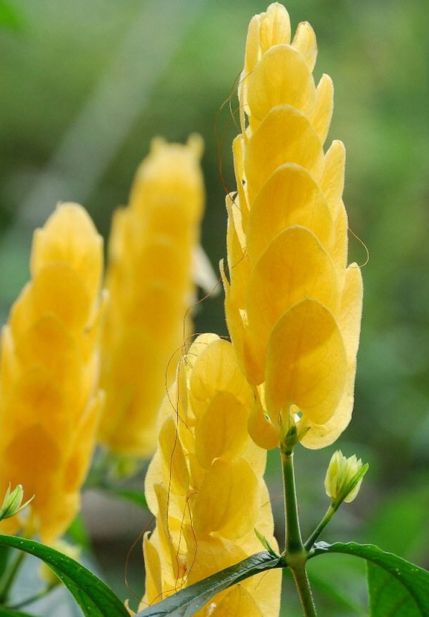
The vector from the yellow petal seen at x=306, y=363 to the small green bud seen at x=344, y=478 has a length of three centimetres.
Along the camera's viewing axis, the yellow petal seen at x=306, y=363 is twenty-six centimetres out.
